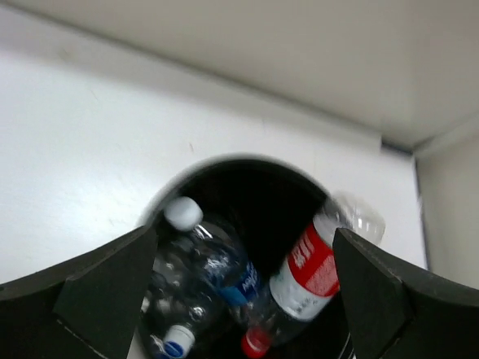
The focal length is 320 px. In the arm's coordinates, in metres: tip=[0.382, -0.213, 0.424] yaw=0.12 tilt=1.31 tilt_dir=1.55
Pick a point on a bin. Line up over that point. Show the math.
Bin: pixel (261, 191)
Going straight down, the gripper lands at: (130, 299)
Offset right in the picture: about 0.101 m
Offset up in the picture: about 0.107 m
Picture right, in the arm's axes = (cos(yaw), sin(yaw)) = (cos(0.12), sin(0.12)) = (0.993, 0.120)
Picture up, in the arm's axes = (-sin(yaw), cos(yaw)) = (-0.120, 0.993)
Move = offset right * picture right + offset up * picture up = 0.101 * (0.993, 0.120) + 0.107 * (-0.120, 0.993) = (0.087, 0.118) m
Target = tip + move = (0.382, -0.213) + (0.087, 0.118) = (0.469, -0.095) m
Distance to move = sqrt(0.087^2 + 0.118^2) = 0.147 m
Lined up already (within 0.02 m)? 0.147 >= 0.02, so no
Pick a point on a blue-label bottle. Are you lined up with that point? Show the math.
Blue-label bottle: pixel (225, 269)
Going straight down, the gripper lands at: (130, 299)
Offset right in the picture: about 0.069 m
Offset up in the picture: about 0.019 m
Picture right, in the arm's axes = (cos(yaw), sin(yaw)) = (cos(0.12), sin(0.12)) = (0.993, 0.120)
Picture up, in the arm's axes = (-sin(yaw), cos(yaw)) = (-0.120, 0.993)
Move = offset right * picture right + offset up * picture up = 0.069 * (0.993, 0.120) + 0.019 * (-0.120, 0.993) = (0.066, 0.027) m
Target = tip + move = (0.382, -0.213) + (0.066, 0.027) = (0.448, -0.186) m
Distance to move = sqrt(0.066^2 + 0.027^2) = 0.071 m
Lined up (within 0.02 m)? 0.071 >= 0.02, so no
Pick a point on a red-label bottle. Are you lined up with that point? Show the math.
Red-label bottle: pixel (305, 269)
Going straight down, the gripper lands at: (130, 299)
Offset right in the picture: about 0.136 m
Offset up in the picture: about 0.017 m
Picture right, in the arm's axes = (cos(yaw), sin(yaw)) = (cos(0.12), sin(0.12)) = (0.993, 0.120)
Picture up, in the arm's axes = (-sin(yaw), cos(yaw)) = (-0.120, 0.993)
Move = offset right * picture right + offset up * picture up = 0.136 * (0.993, 0.120) + 0.017 * (-0.120, 0.993) = (0.133, 0.033) m
Target = tip + move = (0.382, -0.213) + (0.133, 0.033) = (0.515, -0.180) m
Distance to move = sqrt(0.133^2 + 0.033^2) = 0.137 m
Lined up (within 0.02 m)? 0.137 >= 0.02, so no
